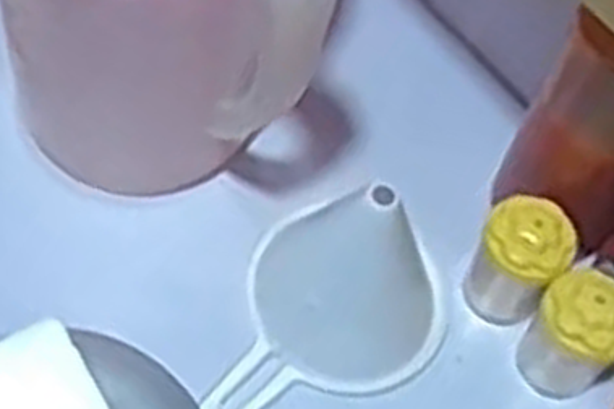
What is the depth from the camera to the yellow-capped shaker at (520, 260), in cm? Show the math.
Edges: (544, 198), (499, 325)
Physical size parallel to the image plane ≈ 6.9 cm
Apparent size = √((544 − 499)² + (325 − 198)²) = 135 px
Focal length ≈ 1270 px
Depth = focal length × physical size / apparent size = 1270 × 6.9 / 135 = 64.9 cm
